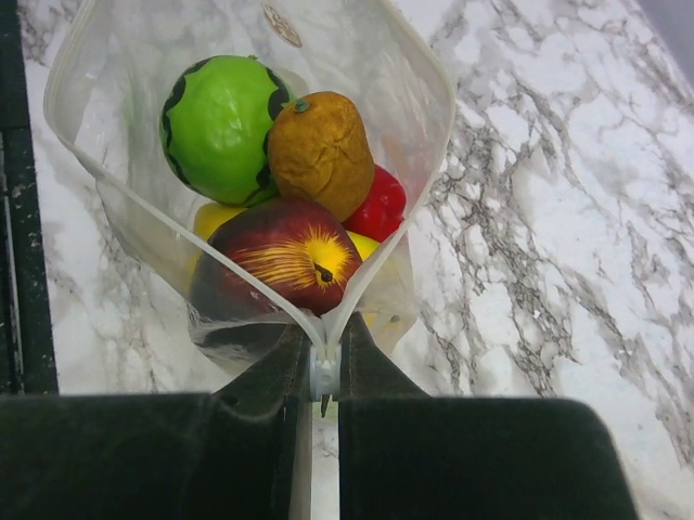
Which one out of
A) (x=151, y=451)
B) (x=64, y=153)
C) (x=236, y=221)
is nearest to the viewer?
(x=151, y=451)

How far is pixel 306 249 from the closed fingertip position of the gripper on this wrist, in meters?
0.03

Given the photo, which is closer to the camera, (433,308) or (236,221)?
(236,221)

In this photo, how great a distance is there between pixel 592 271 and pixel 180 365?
0.39 metres

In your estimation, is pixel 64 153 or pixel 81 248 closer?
pixel 81 248

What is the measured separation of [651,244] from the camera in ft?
1.41

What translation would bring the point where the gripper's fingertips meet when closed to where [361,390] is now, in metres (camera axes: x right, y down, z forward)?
(0.008, 0.004, -0.070)

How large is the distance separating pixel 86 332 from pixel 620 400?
0.46 metres

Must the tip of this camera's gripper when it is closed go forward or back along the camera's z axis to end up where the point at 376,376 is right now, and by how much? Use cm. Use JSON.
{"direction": "back", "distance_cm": 6.3}

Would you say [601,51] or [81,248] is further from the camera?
[601,51]

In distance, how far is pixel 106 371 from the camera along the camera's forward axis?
32.5 centimetres

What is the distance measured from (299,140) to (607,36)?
517 millimetres

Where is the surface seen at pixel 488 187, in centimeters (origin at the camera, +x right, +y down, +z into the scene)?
(13.8, -7.4, 42.3)

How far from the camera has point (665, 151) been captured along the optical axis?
471 mm

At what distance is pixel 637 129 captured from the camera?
1.558 feet

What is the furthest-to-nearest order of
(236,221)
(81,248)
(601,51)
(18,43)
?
1. (601,51)
2. (18,43)
3. (81,248)
4. (236,221)

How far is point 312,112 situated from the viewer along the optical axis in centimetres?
19.4

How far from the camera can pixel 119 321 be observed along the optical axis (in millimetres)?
338

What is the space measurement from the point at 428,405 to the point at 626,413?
0.43 meters

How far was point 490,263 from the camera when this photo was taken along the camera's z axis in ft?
1.31

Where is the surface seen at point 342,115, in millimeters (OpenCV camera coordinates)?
(-4, -67, 195)

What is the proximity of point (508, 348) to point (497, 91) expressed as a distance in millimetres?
278

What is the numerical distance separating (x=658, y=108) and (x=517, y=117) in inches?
7.24

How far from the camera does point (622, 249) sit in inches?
16.69

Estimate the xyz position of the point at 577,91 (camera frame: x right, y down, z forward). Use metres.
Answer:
(0.259, -0.194, 0.479)

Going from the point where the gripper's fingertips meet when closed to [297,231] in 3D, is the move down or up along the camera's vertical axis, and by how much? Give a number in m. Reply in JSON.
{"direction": "up", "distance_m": 0.032}

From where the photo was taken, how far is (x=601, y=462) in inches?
1.24
